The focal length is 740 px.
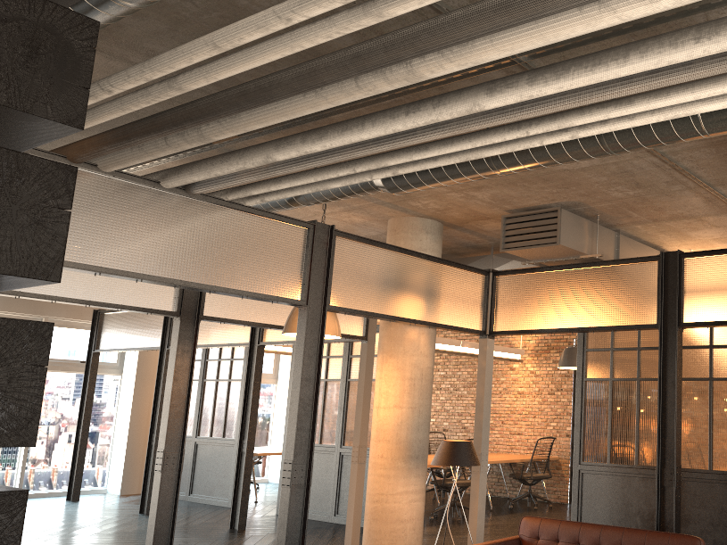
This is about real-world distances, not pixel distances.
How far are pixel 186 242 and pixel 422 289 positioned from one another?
2.02 metres

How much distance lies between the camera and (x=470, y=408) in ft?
43.3

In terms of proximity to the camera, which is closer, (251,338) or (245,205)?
(245,205)

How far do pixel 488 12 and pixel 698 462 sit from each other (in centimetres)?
516

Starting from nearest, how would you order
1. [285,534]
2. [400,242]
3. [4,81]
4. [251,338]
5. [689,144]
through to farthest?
[4,81], [689,144], [285,534], [400,242], [251,338]

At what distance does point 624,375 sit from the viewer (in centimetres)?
693

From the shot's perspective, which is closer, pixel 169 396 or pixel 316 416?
pixel 316 416

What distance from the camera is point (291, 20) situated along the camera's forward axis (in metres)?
2.79

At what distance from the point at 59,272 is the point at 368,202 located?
4.48m

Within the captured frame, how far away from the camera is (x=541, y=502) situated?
1153cm

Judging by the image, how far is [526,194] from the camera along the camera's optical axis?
573 cm

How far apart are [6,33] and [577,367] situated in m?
6.20

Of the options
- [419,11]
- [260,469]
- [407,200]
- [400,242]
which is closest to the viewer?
[419,11]

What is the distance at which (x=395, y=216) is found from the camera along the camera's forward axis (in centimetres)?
685

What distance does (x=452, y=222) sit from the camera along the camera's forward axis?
686 centimetres

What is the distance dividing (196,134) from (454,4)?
61.0 inches

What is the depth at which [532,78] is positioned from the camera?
9.78 feet

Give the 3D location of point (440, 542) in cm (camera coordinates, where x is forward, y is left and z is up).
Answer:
(810, -81, -292)

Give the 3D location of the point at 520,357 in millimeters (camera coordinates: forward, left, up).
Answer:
(12422, -2574, -1432)

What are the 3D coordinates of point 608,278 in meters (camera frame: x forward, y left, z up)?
(6.08, -2.03, -0.05)

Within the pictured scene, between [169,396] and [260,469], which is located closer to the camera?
[169,396]

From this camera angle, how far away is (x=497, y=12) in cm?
250

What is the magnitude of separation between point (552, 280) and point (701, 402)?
70.6 inches
